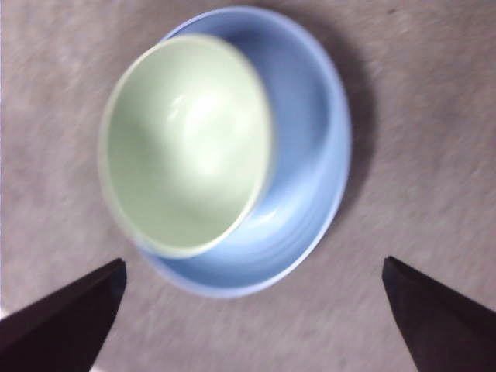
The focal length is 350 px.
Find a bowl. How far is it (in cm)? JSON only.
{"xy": [187, 136], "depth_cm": 29.5}
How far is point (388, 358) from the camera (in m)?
0.223
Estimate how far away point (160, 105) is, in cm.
27.9
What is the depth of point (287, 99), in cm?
25.4
